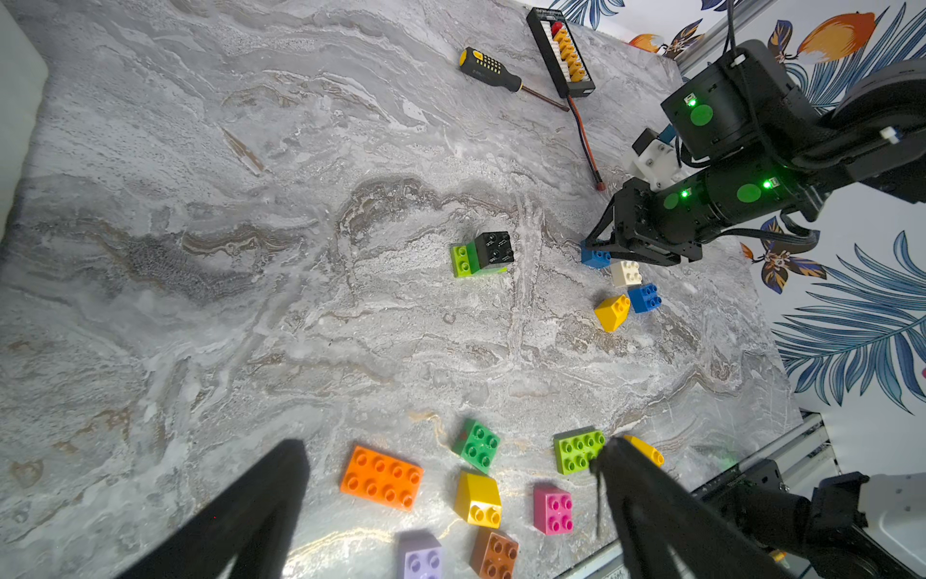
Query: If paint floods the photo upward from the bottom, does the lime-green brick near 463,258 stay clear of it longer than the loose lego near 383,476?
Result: yes
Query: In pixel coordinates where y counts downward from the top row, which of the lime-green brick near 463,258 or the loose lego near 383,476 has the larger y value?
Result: the loose lego
